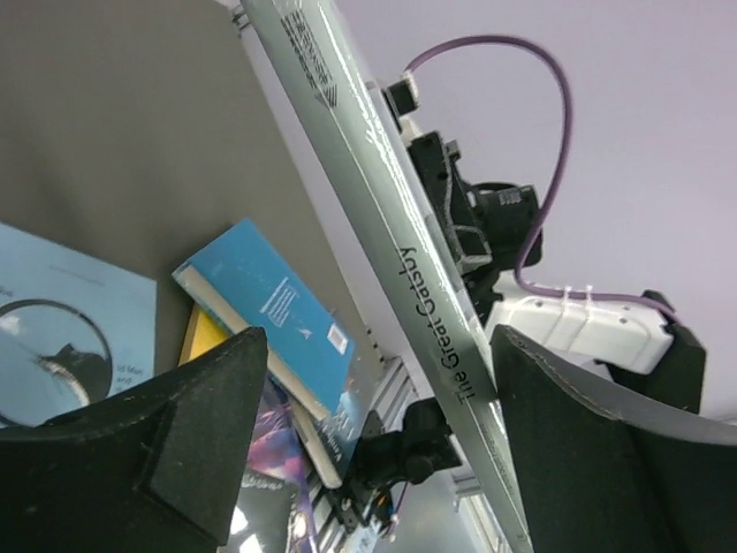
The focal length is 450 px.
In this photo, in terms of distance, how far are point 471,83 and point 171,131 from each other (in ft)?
1.65

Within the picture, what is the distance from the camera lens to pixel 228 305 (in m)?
0.43

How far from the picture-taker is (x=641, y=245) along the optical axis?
2.446 feet

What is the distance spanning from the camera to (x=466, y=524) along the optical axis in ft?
2.92

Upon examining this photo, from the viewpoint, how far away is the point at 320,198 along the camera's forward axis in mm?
845

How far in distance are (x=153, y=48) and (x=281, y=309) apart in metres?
0.36

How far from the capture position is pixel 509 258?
0.40 metres

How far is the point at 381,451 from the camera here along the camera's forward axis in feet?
1.88

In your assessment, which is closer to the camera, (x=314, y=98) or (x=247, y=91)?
(x=314, y=98)

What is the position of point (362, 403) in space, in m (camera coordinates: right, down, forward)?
(-0.018, 0.181, 0.644)

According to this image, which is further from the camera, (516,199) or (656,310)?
(656,310)

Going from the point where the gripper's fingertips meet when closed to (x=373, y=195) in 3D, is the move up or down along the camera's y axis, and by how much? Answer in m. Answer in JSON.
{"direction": "up", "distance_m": 0.040}

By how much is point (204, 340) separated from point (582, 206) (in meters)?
0.64

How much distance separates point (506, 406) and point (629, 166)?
2.422ft

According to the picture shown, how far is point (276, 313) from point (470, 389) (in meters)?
0.38

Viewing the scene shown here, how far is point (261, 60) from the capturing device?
2.821 ft

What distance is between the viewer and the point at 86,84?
43.0 cm

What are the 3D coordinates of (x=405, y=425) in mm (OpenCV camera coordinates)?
(41, 191, 578)

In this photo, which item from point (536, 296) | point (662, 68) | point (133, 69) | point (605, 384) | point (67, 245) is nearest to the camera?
point (605, 384)

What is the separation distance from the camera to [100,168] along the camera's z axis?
1.335ft

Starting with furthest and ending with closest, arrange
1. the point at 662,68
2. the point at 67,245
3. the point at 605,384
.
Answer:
the point at 662,68, the point at 67,245, the point at 605,384

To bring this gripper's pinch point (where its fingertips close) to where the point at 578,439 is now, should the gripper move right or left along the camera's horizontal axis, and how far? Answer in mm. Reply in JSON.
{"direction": "right", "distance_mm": 36}

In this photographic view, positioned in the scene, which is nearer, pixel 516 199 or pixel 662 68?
pixel 516 199

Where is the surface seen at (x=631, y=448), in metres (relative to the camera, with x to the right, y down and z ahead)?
(0.037, 0.025, 0.064)

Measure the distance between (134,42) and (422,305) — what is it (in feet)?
1.87

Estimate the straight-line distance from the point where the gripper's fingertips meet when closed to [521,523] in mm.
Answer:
84

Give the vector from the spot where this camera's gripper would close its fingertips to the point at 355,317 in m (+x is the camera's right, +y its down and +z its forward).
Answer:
(-0.035, 0.052, 0.651)
